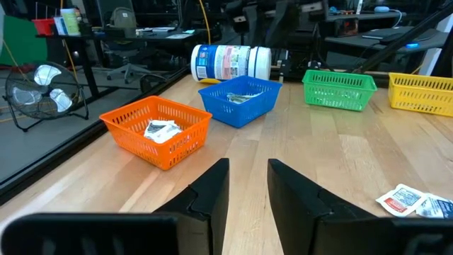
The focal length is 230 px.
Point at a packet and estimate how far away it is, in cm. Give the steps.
Position in the image: (410, 200)
Opposite edges: (395, 188), (411, 212)
Size in pixels = sqrt((411 - 395)**2 + (212 - 188)**2) = 29 px
True size ~ 3.5 cm
Depth = focal length * true size / size in pixels = 230 * 3.5 / 29 = 27.8 cm
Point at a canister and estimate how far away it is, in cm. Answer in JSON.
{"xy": [230, 62], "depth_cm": 61.0}
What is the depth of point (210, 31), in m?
2.48
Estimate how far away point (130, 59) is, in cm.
355.7
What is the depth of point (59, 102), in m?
2.42
